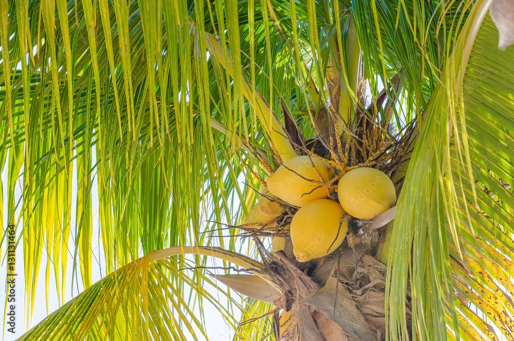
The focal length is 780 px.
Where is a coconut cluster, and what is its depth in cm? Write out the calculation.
Location: (319, 204)
Opposite edges: (245, 219), (393, 189)
Apparent size = √((393 − 245)² + (219 − 189)²) = 151 px
Physical size ≈ 48.6 cm
Depth = focal length × physical size / apparent size = 780 × 48.6 / 151 = 251.0 cm
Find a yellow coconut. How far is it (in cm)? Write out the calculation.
Location: (317, 229)
Opposite edges: (296, 259), (336, 202)
Apparent size = √((336 − 296)² + (259 − 202)²) = 70 px
Physical size ≈ 22.3 cm
Depth = focal length × physical size / apparent size = 780 × 22.3 / 70 = 248.5 cm
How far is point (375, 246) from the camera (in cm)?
255.3
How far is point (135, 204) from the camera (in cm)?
343.6
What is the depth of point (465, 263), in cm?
235.7
